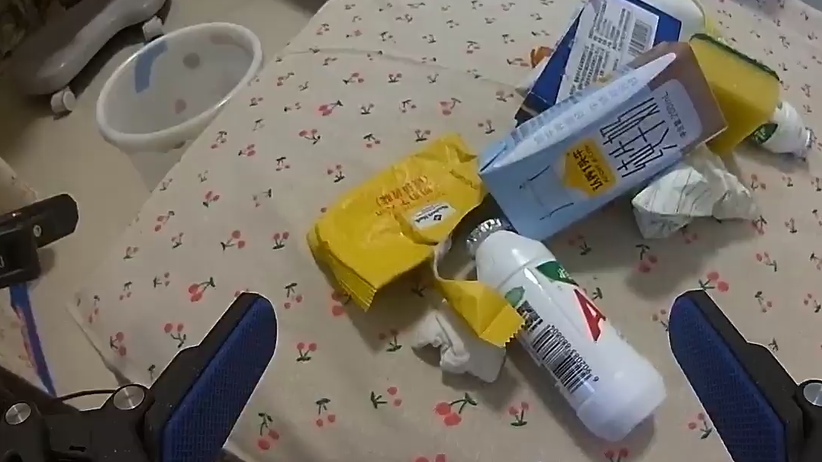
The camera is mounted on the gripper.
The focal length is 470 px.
Would someone who claims the small bottle located at <597, 370> lies right of the image centre be mistaken? -> No
If a sideways scanning beam hits the small bottle located at <597, 370> after the yellow packet located at <385, 229>, is it travelling toward the right or left? -> Right
Scanning this photo from top to bottom, which do you reach first, the yellow packet located at <385, 229> or the small bottle located at <597, 370>? -> The yellow packet
Would cropping away the left half of this picture keep the white plastic trash bin located at <160, 98> in view? -> No
